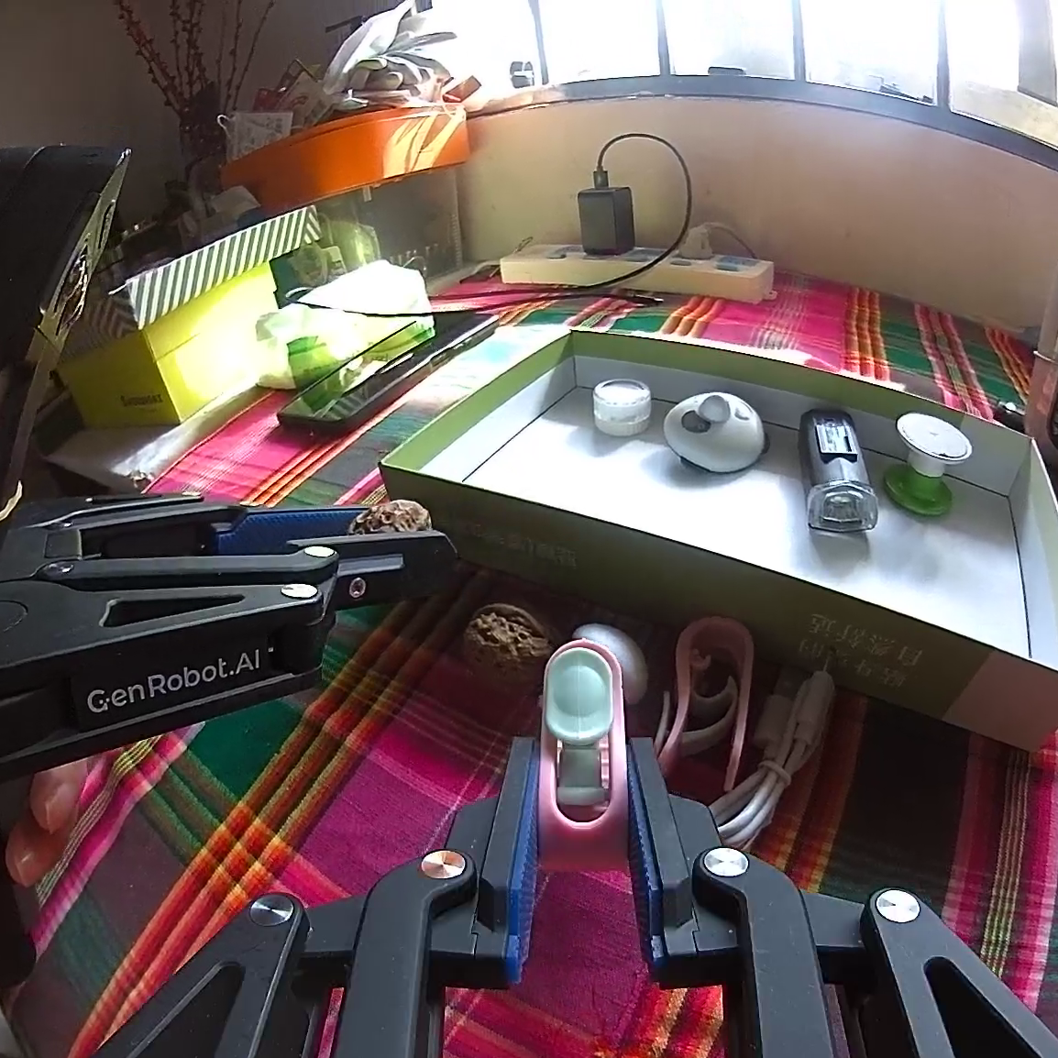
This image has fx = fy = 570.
- For my depth test, please say which of the walnut and the grey-white dome is the farther object.
= grey-white dome
- Planning a pinch grasp: is the white jar narrower than the 60 mm finger gap?
= Yes
- Seen from the camera, which is farther off, the white jar or the box?
= white jar
- Is the pink hook or is the green-white spool the farther one from the camera?
= green-white spool
